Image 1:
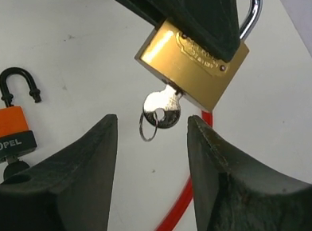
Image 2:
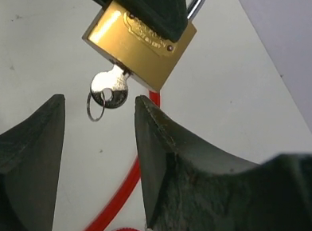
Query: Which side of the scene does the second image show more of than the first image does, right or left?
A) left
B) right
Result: B
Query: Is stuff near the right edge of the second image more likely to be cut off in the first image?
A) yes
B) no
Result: A
